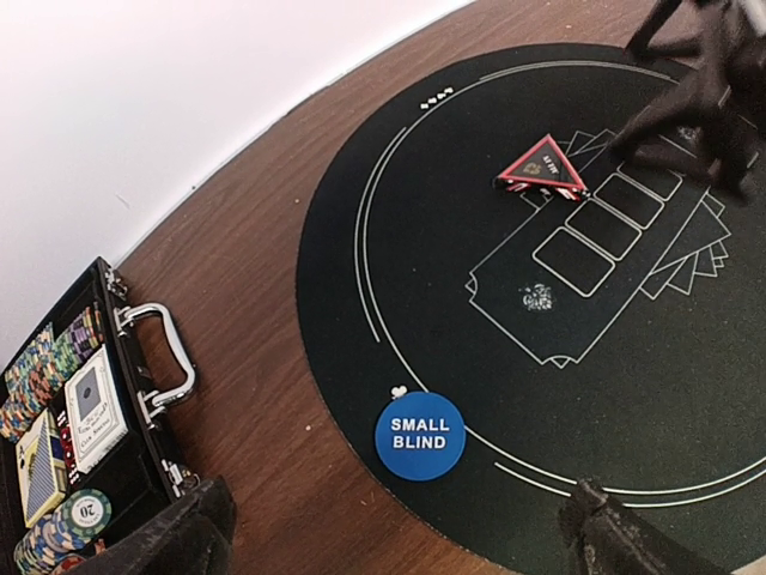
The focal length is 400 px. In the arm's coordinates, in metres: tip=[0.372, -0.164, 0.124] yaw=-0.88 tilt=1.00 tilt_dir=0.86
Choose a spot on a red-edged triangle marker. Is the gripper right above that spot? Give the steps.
Red-edged triangle marker: at (543, 167)
Spot straight below the gripper: (452, 515)
Offset right in the image ≈ 0.082 m
Offset up in the image ≈ 0.217 m
Image right, in the arm's axes = (cos(yaw), sin(yaw)) = (cos(-0.88), sin(-0.88)) = (0.637, -0.771)
Image up, in the arm's axes = (-sin(yaw), cos(yaw)) = (0.771, 0.637)
Move = offset right · image right + offset up · image up = 0.082 · (0.637, -0.771) + 0.217 · (0.771, 0.637) = (0.220, 0.075) m
Target = tip + move = (0.372, -0.164) + (0.220, 0.075) = (0.592, -0.089) m
Length of the move = √(0.220² + 0.075²) = 0.232 m
Lined up (within 0.02 m)? 0.232 ≥ 0.02, so no
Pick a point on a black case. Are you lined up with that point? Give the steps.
Black case: at (126, 472)
Spot straight below the gripper: (452, 515)
Offset right in the image ≈ -0.225 m
Offset up in the image ≈ 0.008 m
Image right, in the arm's axes = (cos(yaw), sin(yaw)) = (cos(-0.88), sin(-0.88)) = (0.637, -0.771)
Image up, in the arm's axes = (-sin(yaw), cos(yaw)) = (0.771, 0.637)
Move = offset right · image right + offset up · image up = -0.225 · (0.637, -0.771) + 0.008 · (0.771, 0.637) = (-0.137, 0.179) m
Target = tip + move = (0.372, -0.164) + (-0.137, 0.179) = (0.235, 0.015) m
Length of the move = √((-0.137)² + 0.179²) = 0.225 m
Lined up (within 0.02 m)? 0.225 ≥ 0.02, so no
